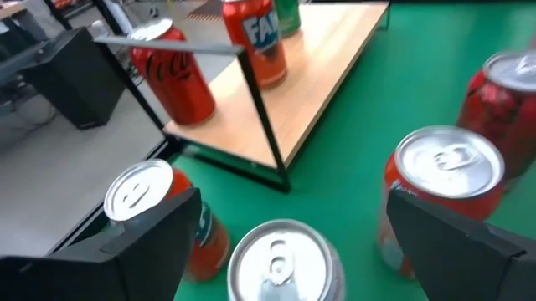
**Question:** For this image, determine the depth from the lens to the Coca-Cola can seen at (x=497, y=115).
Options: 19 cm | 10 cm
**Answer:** 19 cm

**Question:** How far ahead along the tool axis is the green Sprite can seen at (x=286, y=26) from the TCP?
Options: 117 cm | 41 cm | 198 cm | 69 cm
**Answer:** 41 cm

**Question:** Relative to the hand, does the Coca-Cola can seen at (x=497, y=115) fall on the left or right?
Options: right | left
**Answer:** right

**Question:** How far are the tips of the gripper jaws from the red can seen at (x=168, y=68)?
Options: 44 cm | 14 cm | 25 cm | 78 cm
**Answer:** 25 cm

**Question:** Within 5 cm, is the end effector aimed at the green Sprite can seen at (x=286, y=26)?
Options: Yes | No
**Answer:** No

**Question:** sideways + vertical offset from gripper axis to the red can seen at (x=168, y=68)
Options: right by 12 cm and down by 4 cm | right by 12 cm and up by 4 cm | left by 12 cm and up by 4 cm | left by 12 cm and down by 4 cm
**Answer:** left by 12 cm and up by 4 cm

